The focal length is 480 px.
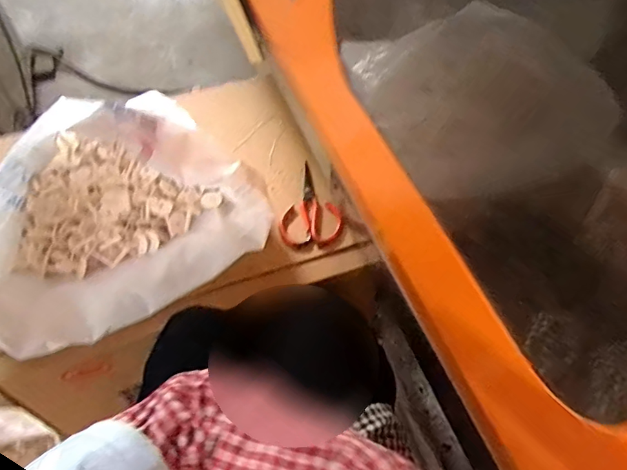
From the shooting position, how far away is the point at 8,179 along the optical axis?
0.52m

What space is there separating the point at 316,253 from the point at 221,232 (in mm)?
155

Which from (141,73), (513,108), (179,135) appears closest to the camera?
(179,135)

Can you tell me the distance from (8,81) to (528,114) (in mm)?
1180

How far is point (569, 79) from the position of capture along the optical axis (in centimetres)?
78.8

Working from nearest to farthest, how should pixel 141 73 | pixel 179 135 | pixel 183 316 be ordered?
pixel 183 316
pixel 179 135
pixel 141 73

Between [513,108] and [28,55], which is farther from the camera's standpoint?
[28,55]

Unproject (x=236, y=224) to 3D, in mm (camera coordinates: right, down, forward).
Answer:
(-125, -16, 792)

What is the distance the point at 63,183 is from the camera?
752 mm

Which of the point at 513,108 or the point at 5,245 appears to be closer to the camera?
the point at 5,245

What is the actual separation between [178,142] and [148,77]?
1514 millimetres

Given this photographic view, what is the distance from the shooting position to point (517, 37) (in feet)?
2.57

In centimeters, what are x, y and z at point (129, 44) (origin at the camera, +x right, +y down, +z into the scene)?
(-75.2, -78.1, 200.4)

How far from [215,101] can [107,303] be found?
0.50 metres

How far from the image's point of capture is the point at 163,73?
2048 mm

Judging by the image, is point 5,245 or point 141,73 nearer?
point 5,245

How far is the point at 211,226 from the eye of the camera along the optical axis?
30.59 inches

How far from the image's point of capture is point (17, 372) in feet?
1.96

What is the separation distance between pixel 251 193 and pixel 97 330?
0.926ft

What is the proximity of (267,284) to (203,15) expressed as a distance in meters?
1.92

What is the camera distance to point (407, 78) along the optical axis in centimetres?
82.7

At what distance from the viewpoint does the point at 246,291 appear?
725 mm

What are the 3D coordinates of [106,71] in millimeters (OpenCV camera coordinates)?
(-792, -628, 1881)
